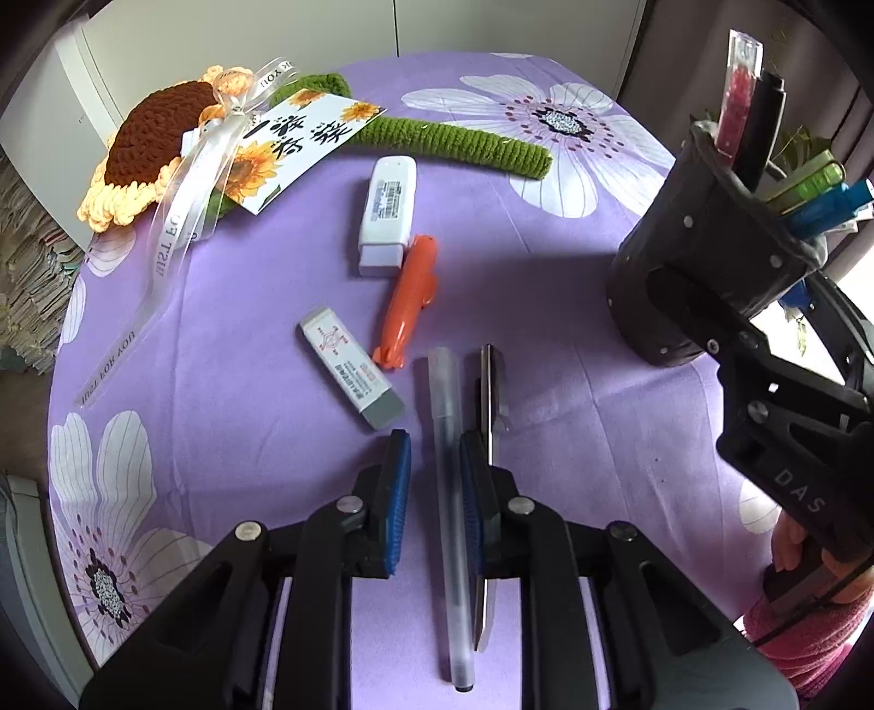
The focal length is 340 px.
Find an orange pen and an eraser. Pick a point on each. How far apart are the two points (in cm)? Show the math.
Orange pen: at (417, 284), depth: about 14.2 cm
Eraser: at (359, 378), depth: about 12.7 cm
Difference in the image plane: about 4.5 cm
Depth difference = 14.2 - 12.7 = 1.5 cm
Total distance = sqrt(difference in the image plane^2 + depth difference^2) = sqrt(4.5^2 + 1.5^2) = 4.7 cm
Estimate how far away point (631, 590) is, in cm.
4.7
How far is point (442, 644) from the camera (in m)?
0.096
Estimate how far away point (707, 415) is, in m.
0.128
